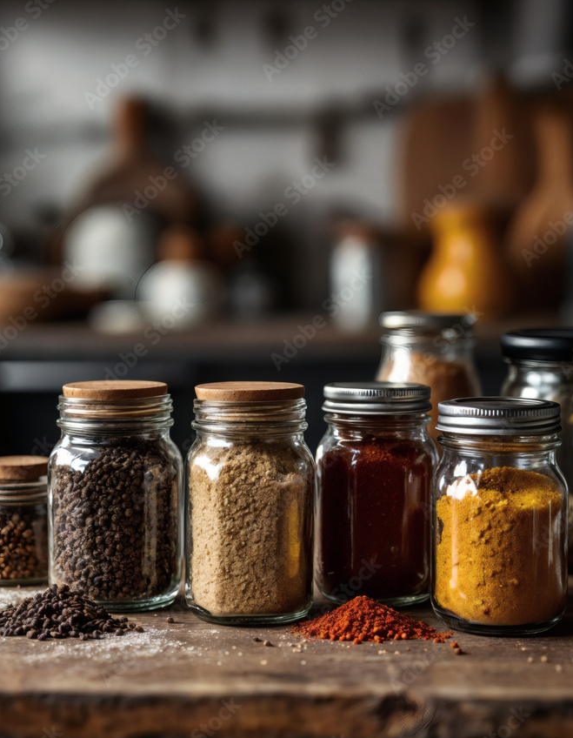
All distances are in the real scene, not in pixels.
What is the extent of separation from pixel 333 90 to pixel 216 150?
411 millimetres

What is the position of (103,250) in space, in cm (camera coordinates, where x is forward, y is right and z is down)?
(288, -55, -36)

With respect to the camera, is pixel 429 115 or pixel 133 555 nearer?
pixel 133 555

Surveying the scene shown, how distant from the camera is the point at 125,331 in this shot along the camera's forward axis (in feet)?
7.66

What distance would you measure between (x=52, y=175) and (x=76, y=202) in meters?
0.14

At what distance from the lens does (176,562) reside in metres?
0.86

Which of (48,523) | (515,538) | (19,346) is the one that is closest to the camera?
(515,538)

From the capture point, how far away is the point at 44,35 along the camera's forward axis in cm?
300

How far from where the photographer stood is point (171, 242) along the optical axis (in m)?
2.88

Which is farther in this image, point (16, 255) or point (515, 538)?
point (16, 255)

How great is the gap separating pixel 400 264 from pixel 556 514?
2167 millimetres

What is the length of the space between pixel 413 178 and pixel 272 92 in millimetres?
525

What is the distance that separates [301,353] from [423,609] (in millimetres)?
1377

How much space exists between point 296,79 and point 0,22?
950 millimetres

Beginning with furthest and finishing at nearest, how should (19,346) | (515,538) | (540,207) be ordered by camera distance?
(540,207) > (19,346) > (515,538)

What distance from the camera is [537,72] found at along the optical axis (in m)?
2.76

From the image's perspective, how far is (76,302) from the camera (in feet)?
8.29

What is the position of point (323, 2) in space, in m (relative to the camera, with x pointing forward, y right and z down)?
(2.94, 0.12, -1.13)

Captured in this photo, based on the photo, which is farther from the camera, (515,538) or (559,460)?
(559,460)

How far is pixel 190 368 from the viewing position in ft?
7.24

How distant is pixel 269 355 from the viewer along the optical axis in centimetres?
221

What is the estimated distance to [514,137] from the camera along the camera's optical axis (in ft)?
9.53

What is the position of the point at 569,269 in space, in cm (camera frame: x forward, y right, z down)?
(269, 79, -28)
